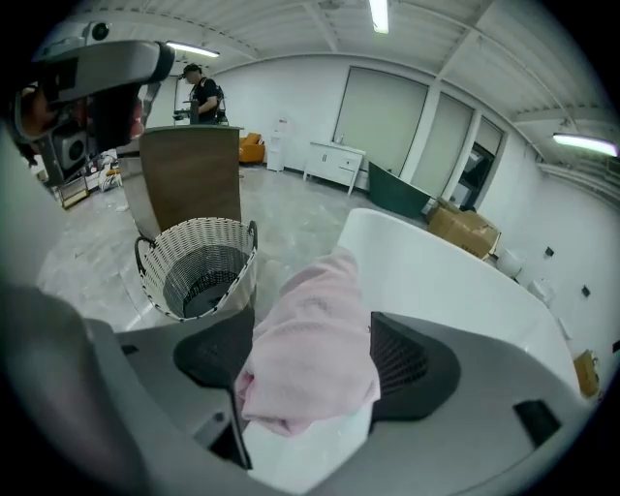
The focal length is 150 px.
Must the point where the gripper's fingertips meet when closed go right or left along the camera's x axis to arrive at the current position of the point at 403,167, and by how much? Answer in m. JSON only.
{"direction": "right", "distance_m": 1.881}

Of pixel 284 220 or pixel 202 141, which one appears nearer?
pixel 202 141

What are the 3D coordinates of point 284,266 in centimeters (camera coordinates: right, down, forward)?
(-16.6, 15.3, 95.0)

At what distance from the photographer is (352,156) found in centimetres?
225.4

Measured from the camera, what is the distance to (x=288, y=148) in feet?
10.064

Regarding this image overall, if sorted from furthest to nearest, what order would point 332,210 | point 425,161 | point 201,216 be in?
point 425,161 > point 332,210 > point 201,216

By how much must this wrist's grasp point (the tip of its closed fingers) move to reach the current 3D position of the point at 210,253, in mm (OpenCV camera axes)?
(-454, -8, 503)

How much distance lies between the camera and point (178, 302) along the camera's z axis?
0.446m

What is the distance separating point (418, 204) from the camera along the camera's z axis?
214.0 cm

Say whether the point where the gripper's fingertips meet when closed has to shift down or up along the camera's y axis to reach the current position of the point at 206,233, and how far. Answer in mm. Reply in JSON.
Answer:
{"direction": "up", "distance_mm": 96}

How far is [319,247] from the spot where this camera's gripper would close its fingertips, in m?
1.079

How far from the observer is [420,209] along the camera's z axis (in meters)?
2.219

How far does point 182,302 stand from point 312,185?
8.523 ft

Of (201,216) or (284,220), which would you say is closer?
(201,216)

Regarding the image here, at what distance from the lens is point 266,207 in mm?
1570

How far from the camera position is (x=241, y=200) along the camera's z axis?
5.338 ft

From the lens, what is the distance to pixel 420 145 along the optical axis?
2.024 m

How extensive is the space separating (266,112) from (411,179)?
3576mm

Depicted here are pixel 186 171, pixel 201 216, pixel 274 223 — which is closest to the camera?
pixel 186 171

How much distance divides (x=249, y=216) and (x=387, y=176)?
2.106 meters

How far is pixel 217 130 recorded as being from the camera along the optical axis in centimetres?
47.2

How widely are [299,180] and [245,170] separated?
1222 mm

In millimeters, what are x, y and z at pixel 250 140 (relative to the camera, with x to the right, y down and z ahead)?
(-1470, -2565, 3070)

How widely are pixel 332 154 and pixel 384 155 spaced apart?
111.1 centimetres

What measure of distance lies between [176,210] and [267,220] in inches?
36.09

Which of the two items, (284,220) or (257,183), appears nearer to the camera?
(284,220)

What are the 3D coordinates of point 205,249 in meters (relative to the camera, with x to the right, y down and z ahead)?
(-0.474, 0.026, 0.590)
